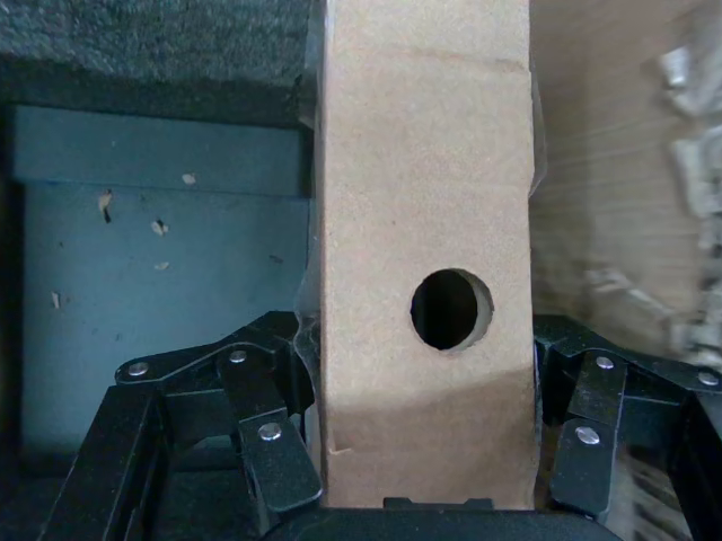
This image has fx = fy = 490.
Point to any box.
(x=423, y=248)

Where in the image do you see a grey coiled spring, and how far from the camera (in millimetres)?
I can't tell, because I don't see any grey coiled spring.

What's the depth of the point at (x=226, y=109) in this frame? Tell me briefly.
The point at (x=226, y=109) sits about 274 millimetres away.

